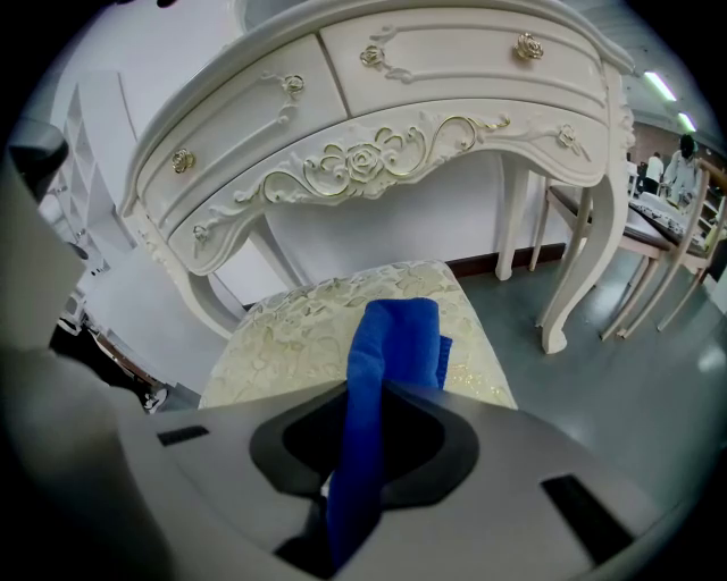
Taking the blue cloth at 393,342 as the reference, how far behind it is the point at 450,146 in depth? A rough figure will do. 1 in
Estimate the distance from the camera to the point at 499,219. A rough figure will do. 22 in
Find the depth of the point at 415,185. A rough figure will do. 21 in
How far does the camera sit from the point at 386,156? A rough figure will do. 6 in
The point at 226,222 to the blue cloth at 393,342, how far? A rough figure will do. 10 in
